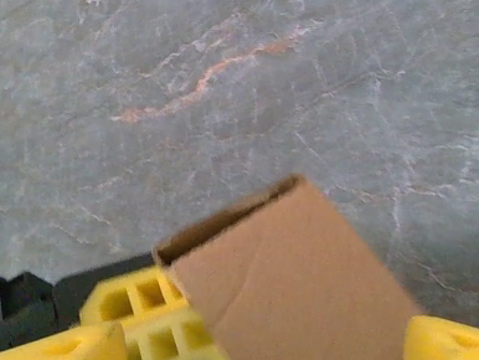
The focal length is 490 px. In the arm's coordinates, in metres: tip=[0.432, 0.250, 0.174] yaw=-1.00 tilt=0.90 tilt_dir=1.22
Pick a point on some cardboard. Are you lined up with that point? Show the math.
Cardboard: pixel (307, 312)
Spot straight below the gripper: (270, 339)
Error right in the image ≈ 0.003 m
Error up in the image ≈ 0.005 m
Image right, in the arm's axes = (cos(yaw), sin(yaw)) = (cos(-1.00), sin(-1.00)) = (0.540, -0.841)
Image up, in the arm's axes = (-sin(yaw), cos(yaw)) = (0.841, 0.540)
Move = error right · image right + error up · image up = 0.003 · (0.540, -0.841) + 0.005 · (0.841, 0.540) = (0.006, 0.000) m
Goal = tip + move = (0.432, 0.250) + (0.006, 0.000) = (0.438, 0.250) m
Length of the move = √(0.006² + 0.000²) = 0.006 m
Lined up (within 0.02 m)? 0.006 < 0.02, so yes
